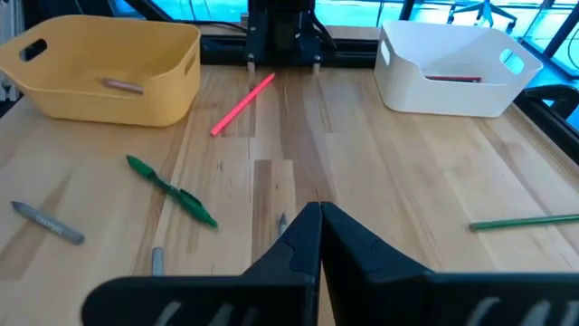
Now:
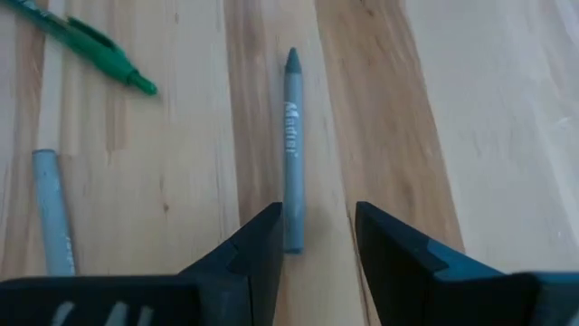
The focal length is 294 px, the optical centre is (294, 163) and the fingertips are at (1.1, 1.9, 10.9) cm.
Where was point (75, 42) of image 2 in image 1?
[181, 199]
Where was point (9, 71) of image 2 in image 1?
[145, 209]
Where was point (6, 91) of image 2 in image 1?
[142, 219]
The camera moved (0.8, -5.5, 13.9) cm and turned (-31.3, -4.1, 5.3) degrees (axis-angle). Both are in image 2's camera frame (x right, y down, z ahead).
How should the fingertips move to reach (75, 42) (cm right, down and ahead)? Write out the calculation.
In image 1: (181, 199)
Lens distortion: small
With the camera's turn undone = (181, 199) rotated by (31.3, 4.1, -5.3) degrees = (193, 42)
Disparity in x = 193 − 75 = 118 px
Pixels from centre = 193 − 294 = -101 px
Depth = (focal length × move right − pixels from centre × move ahead) ÷ disparity = (294 × 0.8 − (-101) × 13.9) ÷ 118 = (235.2 − (-1403.9)) ÷ 118 = 1639.1 ÷ 118 = 13.9 cm
Right of the camera ≈ -10.5 cm
Down from the camera ≈ -5.8 cm
Offset = (right, down, depth) − fingertips = (-10.5, -5.8, 13.9) − (1.1, 1.9, 10.9) = (-11.6, -7.7, 3.0) cm
Between the fingers? no
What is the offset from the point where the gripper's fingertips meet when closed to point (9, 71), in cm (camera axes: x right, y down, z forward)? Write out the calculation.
In image 1: (145, 209)
Lens distortion: small
With the camera's turn undone = (145, 209) rotated by (31.3, 4.1, -5.3) degrees = (161, 57)
Disparity in x = 161 − 9 = 152 px
Pixels from centre = 161 − 294 = -133 px
Depth = (focal length × move right − pixels from centre × move ahead) ÷ disparity = (294 × 0.8 − (-133) × 13.9) ÷ 152 = (235.2 − (-1848.7)) ÷ 152 = 2083.9 ÷ 152 = 13.7 cm
Right of the camera ≈ -13.5 cm
Down from the camera ≈ -4.3 cm
Offset = (right, down, depth) − fingertips = (-13.5, -4.3, 13.7) − (1.1, 1.9, 10.9) = (-14.6, -6.2, 2.8) cm
Between the fingers? no
